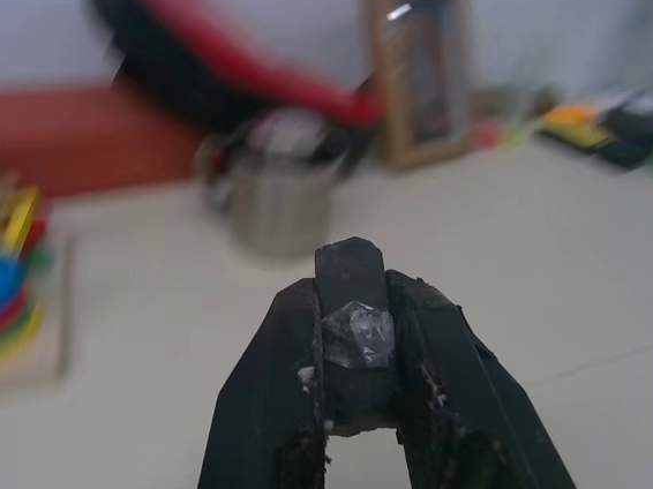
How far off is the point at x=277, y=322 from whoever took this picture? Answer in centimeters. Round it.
7 cm.
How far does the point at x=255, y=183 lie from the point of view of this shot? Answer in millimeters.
301 mm.
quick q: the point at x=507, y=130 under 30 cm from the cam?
No.
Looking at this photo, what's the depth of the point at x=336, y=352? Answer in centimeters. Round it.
7 cm.
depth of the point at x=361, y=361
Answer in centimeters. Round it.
7 cm.
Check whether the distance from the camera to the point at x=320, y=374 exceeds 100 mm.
No.
